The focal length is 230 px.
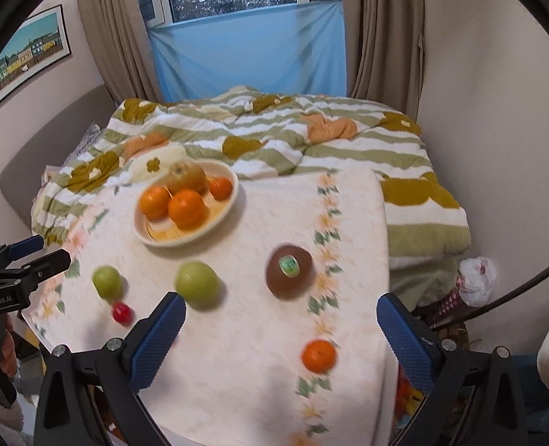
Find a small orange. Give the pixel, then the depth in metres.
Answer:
(318,356), 0.195 metres

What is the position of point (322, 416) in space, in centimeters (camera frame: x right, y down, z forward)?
(4.9, 19.8, 16.9)

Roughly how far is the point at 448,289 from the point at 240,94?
132.9cm

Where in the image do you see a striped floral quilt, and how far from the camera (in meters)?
[353,151], 0.763 meters

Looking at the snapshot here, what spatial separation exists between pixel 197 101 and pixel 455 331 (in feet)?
5.720

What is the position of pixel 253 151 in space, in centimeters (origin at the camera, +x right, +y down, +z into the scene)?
(-7.3, -24.6, 75.7)

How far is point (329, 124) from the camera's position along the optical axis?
0.845 meters

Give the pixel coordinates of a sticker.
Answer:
[289, 265]

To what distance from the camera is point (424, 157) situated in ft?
2.235

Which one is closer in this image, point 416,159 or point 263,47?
point 416,159

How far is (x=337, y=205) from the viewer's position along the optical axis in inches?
13.94

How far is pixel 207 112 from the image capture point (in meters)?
0.999

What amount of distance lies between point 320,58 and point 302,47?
0.451 feet

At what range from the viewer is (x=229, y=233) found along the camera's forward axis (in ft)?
1.121

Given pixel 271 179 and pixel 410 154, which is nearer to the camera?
pixel 271 179

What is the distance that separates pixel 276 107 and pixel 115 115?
0.924 m

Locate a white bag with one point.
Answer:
(476, 280)

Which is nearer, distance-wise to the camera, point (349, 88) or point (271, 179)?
point (271, 179)

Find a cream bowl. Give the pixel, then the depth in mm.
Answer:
(144, 233), 342 mm

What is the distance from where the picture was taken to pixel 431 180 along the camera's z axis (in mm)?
550

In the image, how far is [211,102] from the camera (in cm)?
114.7

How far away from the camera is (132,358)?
5.6cm
